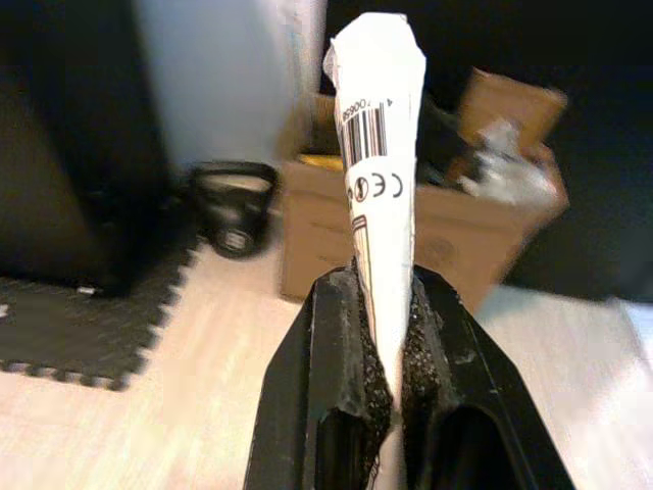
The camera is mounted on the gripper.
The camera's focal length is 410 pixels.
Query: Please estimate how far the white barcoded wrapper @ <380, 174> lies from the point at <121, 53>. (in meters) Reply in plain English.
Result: distance from the white barcoded wrapper @ <380, 174> to the point at <121, 53> is roughly 0.90 m
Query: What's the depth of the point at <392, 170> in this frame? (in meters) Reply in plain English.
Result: From where the picture was taken, the point at <392, 170> is about 0.08 m away.
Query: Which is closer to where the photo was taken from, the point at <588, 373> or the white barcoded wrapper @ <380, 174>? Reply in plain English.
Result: In the comparison between the point at <588, 373> and the white barcoded wrapper @ <380, 174>, the closer to the camera is the white barcoded wrapper @ <380, 174>.
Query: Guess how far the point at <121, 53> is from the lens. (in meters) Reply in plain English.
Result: The point at <121, 53> sits 0.80 m from the camera.
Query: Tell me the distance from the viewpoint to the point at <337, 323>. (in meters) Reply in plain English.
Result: The point at <337, 323> lies at roughly 0.07 m from the camera.
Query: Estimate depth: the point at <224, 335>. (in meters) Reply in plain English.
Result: Measured from the camera, the point at <224, 335> is 0.86 m away.
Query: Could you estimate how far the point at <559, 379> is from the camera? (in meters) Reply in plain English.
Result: Seen from the camera, the point at <559, 379> lies at a depth of 0.87 m.
